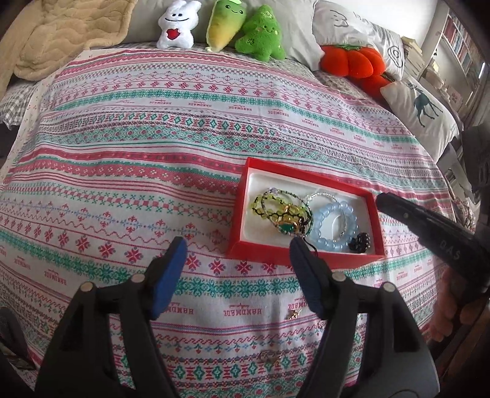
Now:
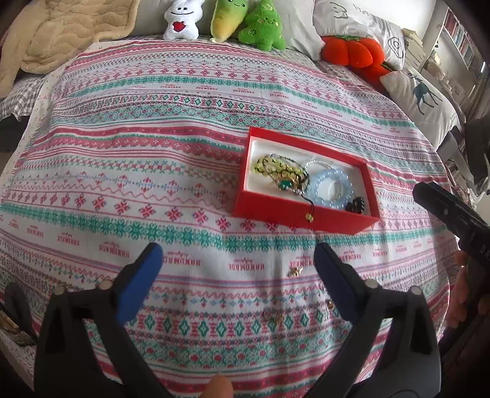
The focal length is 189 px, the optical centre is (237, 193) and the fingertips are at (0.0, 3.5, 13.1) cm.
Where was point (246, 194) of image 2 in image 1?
[244, 244]
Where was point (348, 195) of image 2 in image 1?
[352, 231]
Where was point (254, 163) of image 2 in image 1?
[251, 202]
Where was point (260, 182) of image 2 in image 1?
[258, 224]
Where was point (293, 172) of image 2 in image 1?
[296, 215]
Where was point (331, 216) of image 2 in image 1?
[334, 259]
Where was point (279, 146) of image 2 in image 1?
[280, 178]
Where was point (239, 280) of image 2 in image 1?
[234, 326]
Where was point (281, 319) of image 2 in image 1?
[278, 360]
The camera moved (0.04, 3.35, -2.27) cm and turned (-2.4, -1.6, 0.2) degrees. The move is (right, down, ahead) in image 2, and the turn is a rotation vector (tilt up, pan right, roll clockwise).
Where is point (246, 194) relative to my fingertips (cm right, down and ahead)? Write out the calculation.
Match in image 1: (244, 244)
Lens distortion: small
Without the rotation = (244, 244) rotated by (2.4, 1.6, -0.2) degrees = (249, 236)
Disparity in y = 236 − 194 = 42 px
Pixels from centre = 236 − 193 = 43 px
Depth = (focal length × move down − pixels from centre × move ahead) / disparity = (189 × 3.35 − 43 × (-2.27)) / 42 = (633.15 − (-97.61)) / 42 = 730.76 / 42 = 17.4 cm
Right of the camera = (x − centre x) × depth / focal length = (246 − 237) × 17.4 / 189 = 0.8 cm
Down from the camera = (y − centre y) × depth / focal length = (194 − 193) × 17.4 / 189 = 0.1 cm
From the fingertips = (right, down, depth) − fingertips = (0.8, 0.1, 17.4) − (0.0, 3.5, 13.1) = (0.8, -3.4, 4.3) cm
Would closing now pinch that exact spot? no
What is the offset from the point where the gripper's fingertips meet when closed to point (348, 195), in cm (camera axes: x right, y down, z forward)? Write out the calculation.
Match in image 1: (352, 231)
Lens distortion: too large to triangulate
Depth by eye ≈ 21.1 cm
Right of the camera ≈ 14.2 cm
Down from the camera ≈ 0.4 cm
From the fingertips = (right, down, depth) − fingertips = (14.2, 0.4, 21.1) − (0.0, 3.5, 13.1) = (14.2, -3.1, 8.0) cm
Would closing now pinch that exact spot? no
